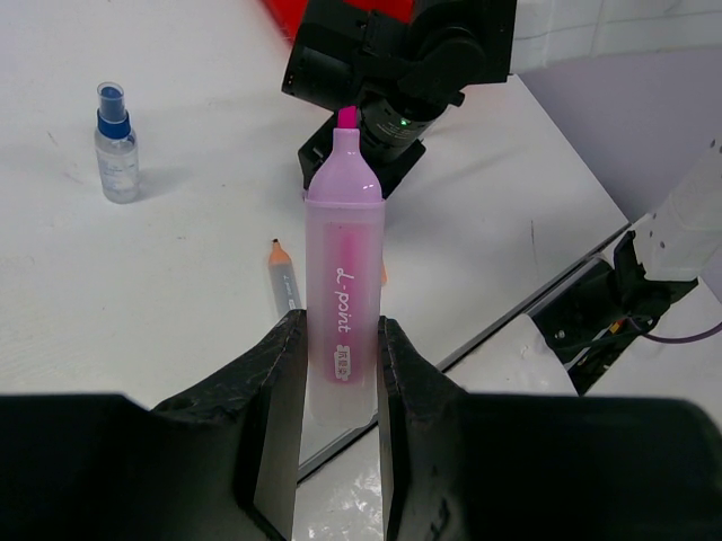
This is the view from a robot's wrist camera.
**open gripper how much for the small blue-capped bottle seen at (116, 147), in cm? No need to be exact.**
3 cm

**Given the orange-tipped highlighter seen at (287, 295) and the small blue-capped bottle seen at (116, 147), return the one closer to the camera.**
the small blue-capped bottle

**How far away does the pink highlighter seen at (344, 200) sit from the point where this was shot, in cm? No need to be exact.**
12 cm

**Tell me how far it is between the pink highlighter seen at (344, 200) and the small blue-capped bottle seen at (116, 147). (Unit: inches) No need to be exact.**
12 in

